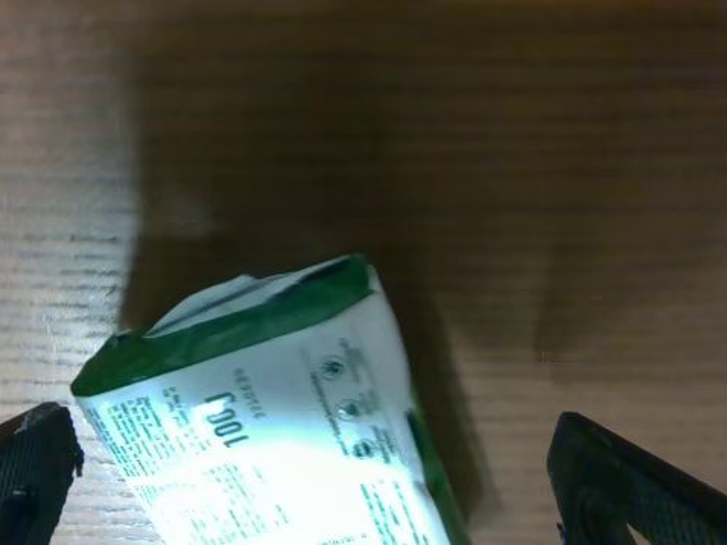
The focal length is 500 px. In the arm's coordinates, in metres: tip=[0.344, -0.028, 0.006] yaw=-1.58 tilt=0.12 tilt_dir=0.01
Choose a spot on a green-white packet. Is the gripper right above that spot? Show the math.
Green-white packet: pixel (247, 401)
Spot straight below the gripper: (304, 450)
Error right in the picture: about -0.009 m
Error up in the picture: about 0.017 m
Picture right, in the arm's axes = (cos(yaw), sin(yaw)) = (cos(-1.58), sin(-1.58)) = (-0.009, -1.000)
Picture up, in the arm's axes = (-sin(yaw), cos(yaw)) = (1.000, -0.009)
Move = error right * picture right + error up * picture up = -0.009 * (-0.009, -1.000) + 0.017 * (1.000, -0.009) = (0.017, 0.009) m
Target = tip + move = (0.344, -0.028) + (0.017, 0.009) = (0.361, -0.019) m
Length of the move = sqrt(0.017^2 + 0.009^2) = 0.019 m
Lined up (within 0.02 m)? 0.019 < 0.02, so yes
